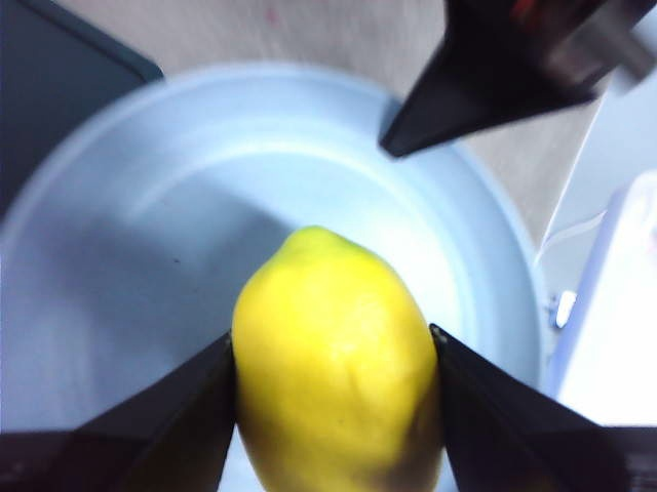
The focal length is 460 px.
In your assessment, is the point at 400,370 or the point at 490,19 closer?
the point at 400,370

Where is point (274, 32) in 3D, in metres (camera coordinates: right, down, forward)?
(-0.046, -0.160, 0.348)

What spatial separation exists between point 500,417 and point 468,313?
0.139m

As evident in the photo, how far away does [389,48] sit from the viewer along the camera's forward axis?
36.0 cm

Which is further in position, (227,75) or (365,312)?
(227,75)

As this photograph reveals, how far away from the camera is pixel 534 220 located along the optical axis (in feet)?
1.092

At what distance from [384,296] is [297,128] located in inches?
5.35

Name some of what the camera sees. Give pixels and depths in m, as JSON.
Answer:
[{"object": "lemon", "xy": [337, 367], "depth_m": 0.097}]

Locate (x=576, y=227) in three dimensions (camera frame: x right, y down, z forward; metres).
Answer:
(0.174, -0.014, 0.339)

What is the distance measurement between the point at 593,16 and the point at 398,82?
23.3cm

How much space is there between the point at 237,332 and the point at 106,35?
11.57 inches

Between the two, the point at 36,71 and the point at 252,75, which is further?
the point at 36,71

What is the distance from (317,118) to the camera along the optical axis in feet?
0.719

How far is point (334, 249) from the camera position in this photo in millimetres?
117

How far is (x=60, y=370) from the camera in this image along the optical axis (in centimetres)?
17.9

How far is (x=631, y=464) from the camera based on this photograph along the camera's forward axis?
0.176ft

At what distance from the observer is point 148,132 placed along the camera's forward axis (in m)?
0.203

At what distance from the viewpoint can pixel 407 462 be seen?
10.3 cm
